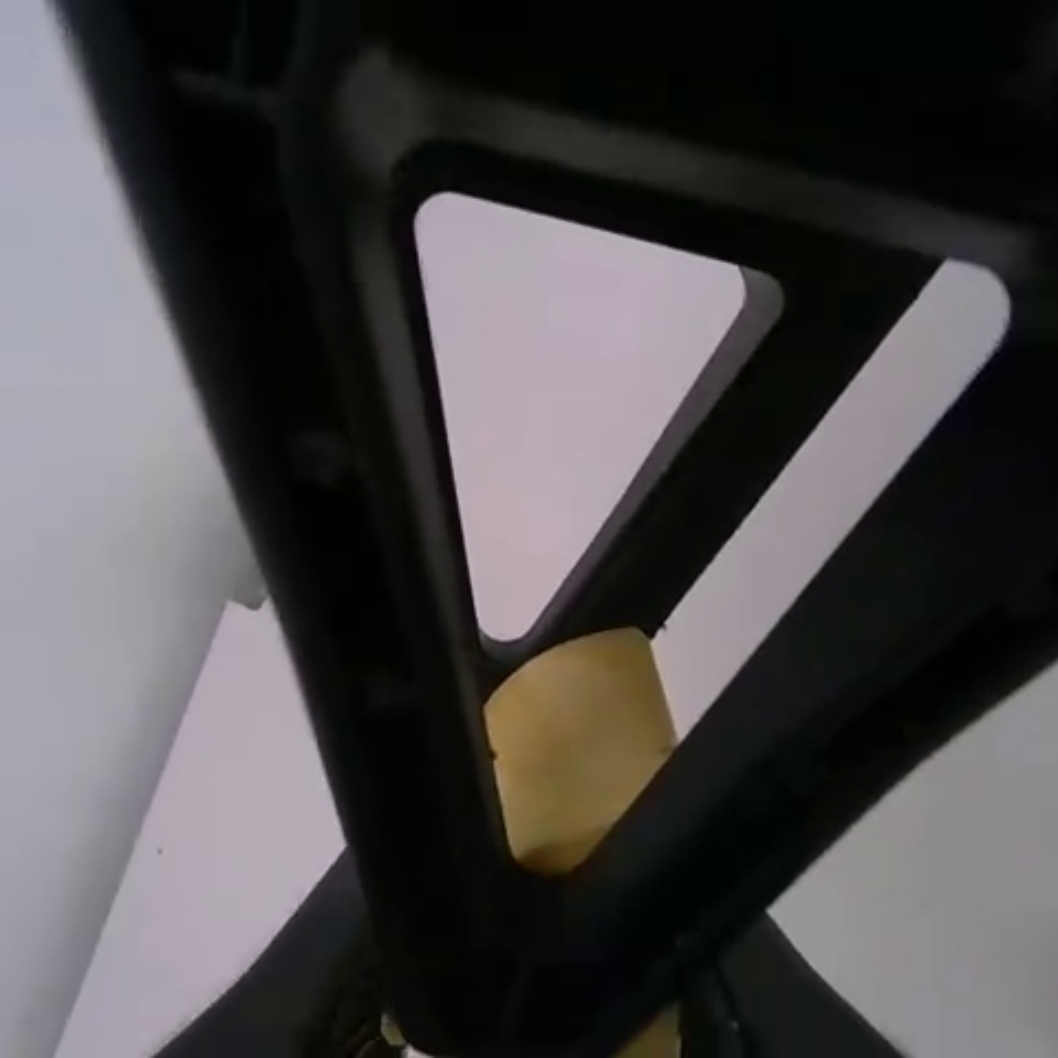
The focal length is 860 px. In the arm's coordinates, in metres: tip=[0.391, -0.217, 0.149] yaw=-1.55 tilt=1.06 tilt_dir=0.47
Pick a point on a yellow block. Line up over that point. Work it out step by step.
Yellow block: at (578, 750)
Going straight down, the gripper lands at: (941, 900)
Error right in the picture ~ 0.019 m (measured in the arm's xy plane; from this camera angle, the point appears left of the landing spot)
Error up in the picture ~ 0.006 m
Picture right, in the arm's axes = (cos(yaw), sin(yaw)) = (cos(-1.55), sin(-1.55)) = (0.021, -1.000)
Picture up, in the arm's axes = (-sin(yaw), cos(yaw)) = (1.000, 0.021)
Move = error right * picture right + error up * picture up = 0.019 * (0.021, -1.000) + 0.006 * (1.000, 0.021) = (0.006, -0.019) m
New position = tip + move = (0.391, -0.217) + (0.006, -0.019) = (0.397, -0.236) m
Distance to move = sqrt(0.006**2 + (-0.019)**2) = 0.01992 m
Lined up to begin with (within 0.02 m)? 0.01992 < 0.02, so yes
